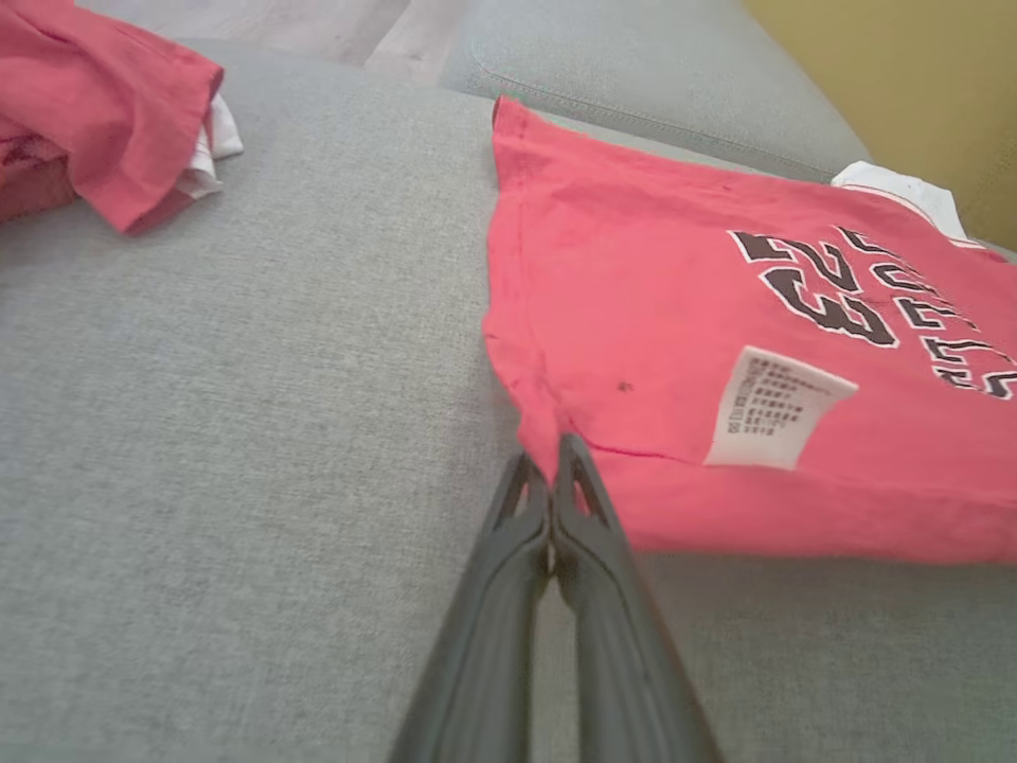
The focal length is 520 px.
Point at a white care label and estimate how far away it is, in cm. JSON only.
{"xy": [775, 407], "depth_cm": 12.1}
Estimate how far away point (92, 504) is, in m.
0.151
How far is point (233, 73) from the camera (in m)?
0.327
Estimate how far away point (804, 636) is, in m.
0.182
